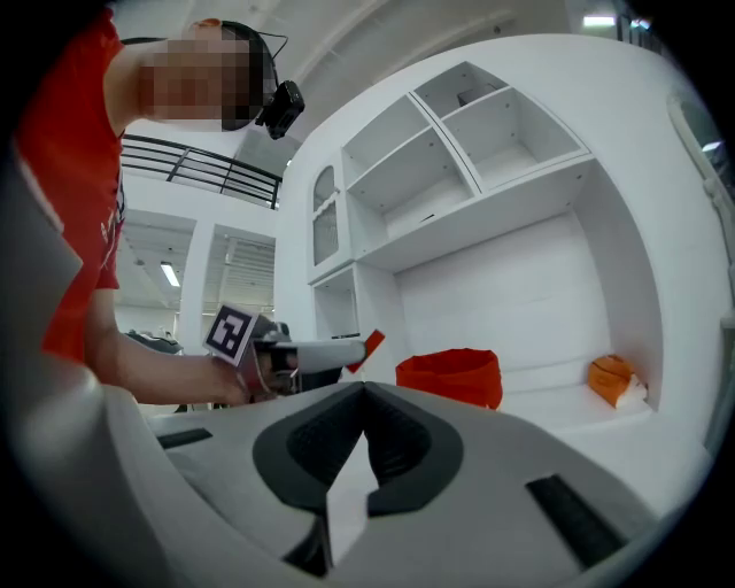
The point at (337, 218) has a depth from the camera of 606 mm.
From the camera's viewpoint, the farther of the point at (258, 345) and the point at (339, 325) is the point at (339, 325).
Of the point at (368, 261) and the point at (288, 316), nearest the camera position is the point at (368, 261).
The Euclidean distance from the point at (339, 325) to the point at (368, 261) measures 328 mm.
From the lens, the point at (416, 188) is about 623 mm away.
The point at (469, 276) sits 517 mm from the camera.
